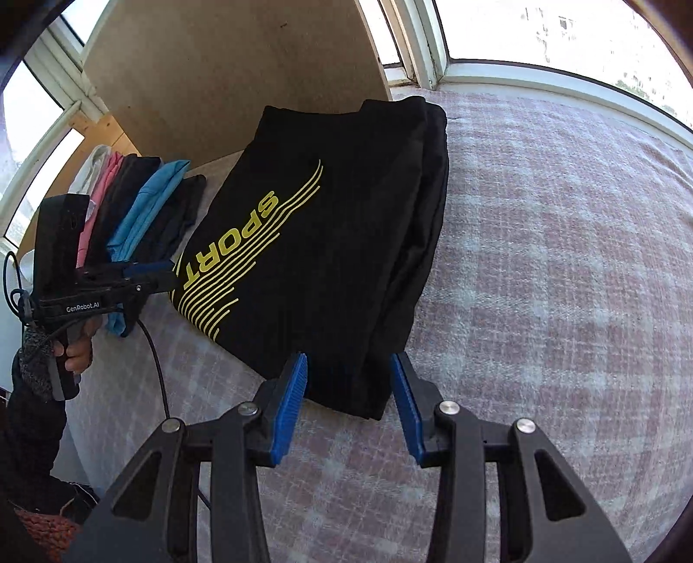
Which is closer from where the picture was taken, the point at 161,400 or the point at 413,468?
the point at 413,468

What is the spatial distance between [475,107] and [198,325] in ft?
1.219

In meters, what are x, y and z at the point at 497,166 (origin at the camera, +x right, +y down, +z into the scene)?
(0.129, -0.105, 0.185)

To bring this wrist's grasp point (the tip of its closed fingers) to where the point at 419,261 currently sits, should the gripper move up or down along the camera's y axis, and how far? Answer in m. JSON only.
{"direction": "up", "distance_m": 0.053}

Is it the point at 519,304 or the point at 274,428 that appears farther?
the point at 519,304

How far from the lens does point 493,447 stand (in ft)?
0.197

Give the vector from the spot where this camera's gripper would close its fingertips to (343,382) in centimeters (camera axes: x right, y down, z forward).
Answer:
(-0.3, 1.2, 0.6)

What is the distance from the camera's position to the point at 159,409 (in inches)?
8.23

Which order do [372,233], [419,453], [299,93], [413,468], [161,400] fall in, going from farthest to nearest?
[299,93], [161,400], [372,233], [413,468], [419,453]

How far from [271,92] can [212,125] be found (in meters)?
0.138

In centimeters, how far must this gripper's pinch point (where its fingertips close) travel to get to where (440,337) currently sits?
5.9

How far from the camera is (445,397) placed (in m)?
0.134

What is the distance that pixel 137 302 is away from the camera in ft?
0.939

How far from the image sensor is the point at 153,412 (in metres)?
0.211

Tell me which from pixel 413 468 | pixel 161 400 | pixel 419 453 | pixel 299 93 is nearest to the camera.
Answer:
pixel 419 453

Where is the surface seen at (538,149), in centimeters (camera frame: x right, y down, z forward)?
(17.9, -13.2, 17.7)

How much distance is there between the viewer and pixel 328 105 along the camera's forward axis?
0.275 meters

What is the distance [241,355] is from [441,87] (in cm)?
38.8

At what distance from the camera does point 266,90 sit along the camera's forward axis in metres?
0.268

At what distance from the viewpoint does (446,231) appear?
17.9 cm

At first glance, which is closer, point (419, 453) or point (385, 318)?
point (419, 453)

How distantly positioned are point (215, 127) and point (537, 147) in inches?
17.49

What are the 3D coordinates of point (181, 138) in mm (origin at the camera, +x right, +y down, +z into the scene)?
(-308, -281, 368)

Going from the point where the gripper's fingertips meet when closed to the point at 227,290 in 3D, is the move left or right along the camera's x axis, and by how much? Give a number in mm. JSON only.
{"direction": "left", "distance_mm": 101}

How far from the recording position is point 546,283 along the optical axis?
5.34 inches

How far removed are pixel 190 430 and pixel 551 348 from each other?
0.584 feet
